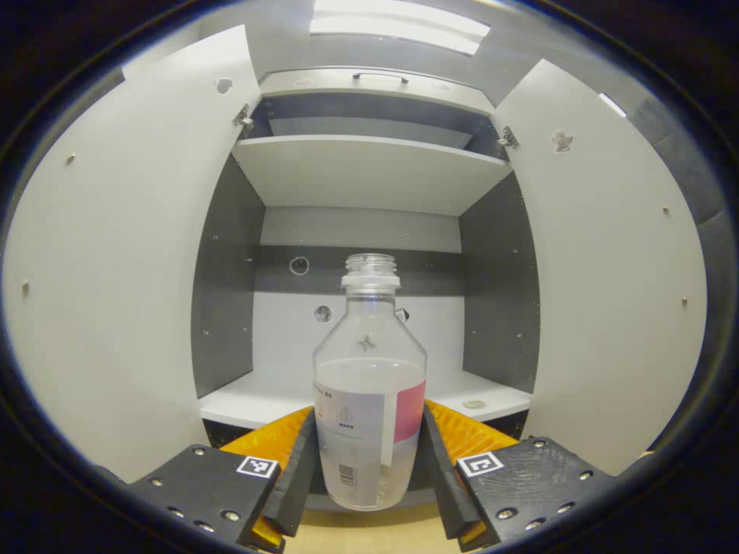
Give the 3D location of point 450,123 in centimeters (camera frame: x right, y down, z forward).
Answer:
(18.6, -39.3, 43.1)

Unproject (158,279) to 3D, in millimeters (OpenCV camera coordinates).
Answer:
(-209, 2, 178)

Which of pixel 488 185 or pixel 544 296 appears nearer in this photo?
pixel 544 296

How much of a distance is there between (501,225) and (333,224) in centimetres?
36.1

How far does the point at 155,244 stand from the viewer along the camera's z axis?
171mm

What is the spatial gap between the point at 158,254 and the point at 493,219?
547mm

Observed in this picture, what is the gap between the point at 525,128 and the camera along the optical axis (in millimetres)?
296

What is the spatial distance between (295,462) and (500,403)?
13.80 inches

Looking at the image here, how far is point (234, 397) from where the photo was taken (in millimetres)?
293

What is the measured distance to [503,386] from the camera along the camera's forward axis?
14.25 inches

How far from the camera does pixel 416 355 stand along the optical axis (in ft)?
0.344

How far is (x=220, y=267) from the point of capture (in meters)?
0.326

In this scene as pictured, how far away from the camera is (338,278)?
0.524m

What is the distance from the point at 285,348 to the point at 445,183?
0.506m

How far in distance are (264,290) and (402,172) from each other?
38.9cm

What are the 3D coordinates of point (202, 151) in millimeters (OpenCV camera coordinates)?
(-206, -180, 216)

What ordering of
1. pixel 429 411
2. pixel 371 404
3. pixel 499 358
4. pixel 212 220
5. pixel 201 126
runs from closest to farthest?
1. pixel 371 404
2. pixel 429 411
3. pixel 201 126
4. pixel 212 220
5. pixel 499 358

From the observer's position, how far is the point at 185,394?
7.65 inches

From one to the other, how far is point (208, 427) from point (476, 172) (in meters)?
0.641

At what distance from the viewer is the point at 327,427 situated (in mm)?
96

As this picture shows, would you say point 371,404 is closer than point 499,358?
Yes

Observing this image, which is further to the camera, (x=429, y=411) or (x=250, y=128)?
(x=250, y=128)

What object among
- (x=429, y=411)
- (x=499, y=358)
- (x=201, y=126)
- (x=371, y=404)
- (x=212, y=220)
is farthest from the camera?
(x=499, y=358)
